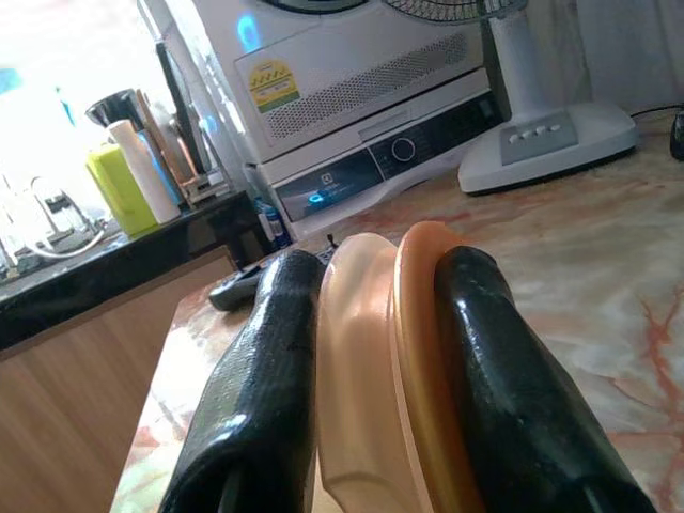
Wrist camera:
Query: Is the bowl located at x=385, y=395 at a shallower depth than the spot at pixel x=88, y=386?
Result: Yes.
Query: From the camera, how far is the spot at pixel x=564, y=323?
Result: 24.1 centimetres.
Query: How distant is the bowl located at x=385, y=395 from the spot at pixel x=578, y=58?
Result: 74.9 centimetres.
